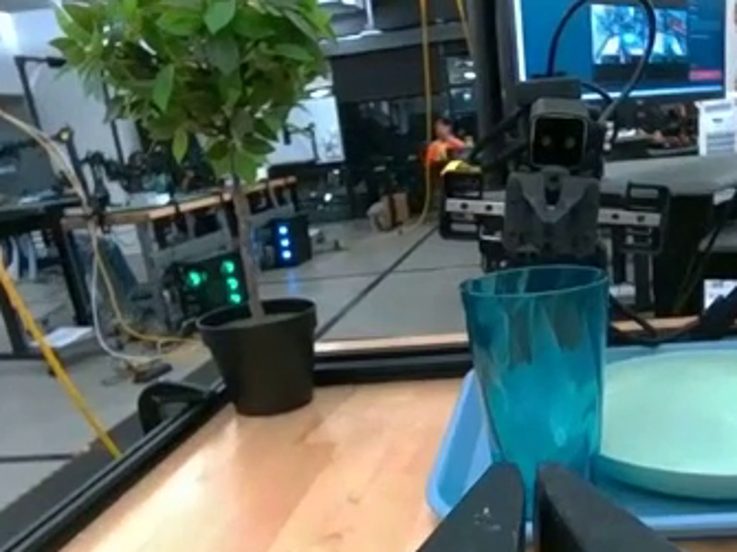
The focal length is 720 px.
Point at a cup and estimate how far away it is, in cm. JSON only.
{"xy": [535, 306], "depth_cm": 39.7}
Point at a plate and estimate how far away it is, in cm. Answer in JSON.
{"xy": [731, 425], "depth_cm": 56.6}
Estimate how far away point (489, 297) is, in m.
0.403
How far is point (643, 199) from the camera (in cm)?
57.5
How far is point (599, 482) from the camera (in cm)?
49.9
